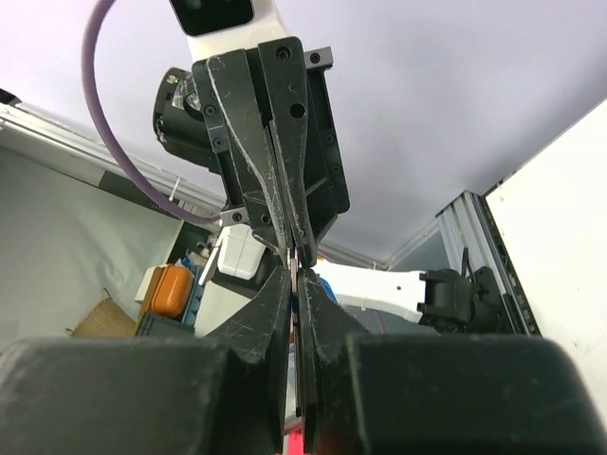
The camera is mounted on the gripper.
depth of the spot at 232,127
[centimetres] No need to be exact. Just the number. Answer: 19
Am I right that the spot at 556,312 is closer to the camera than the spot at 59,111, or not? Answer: yes
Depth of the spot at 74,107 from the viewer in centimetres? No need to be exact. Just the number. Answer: 69
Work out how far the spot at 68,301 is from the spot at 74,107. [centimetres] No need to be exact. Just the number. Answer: 214
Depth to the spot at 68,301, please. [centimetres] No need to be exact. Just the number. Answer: 240
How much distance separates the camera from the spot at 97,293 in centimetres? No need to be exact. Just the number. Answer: 251
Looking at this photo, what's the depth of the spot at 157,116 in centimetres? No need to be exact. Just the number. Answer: 28
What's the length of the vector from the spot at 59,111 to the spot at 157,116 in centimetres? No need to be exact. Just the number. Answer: 56
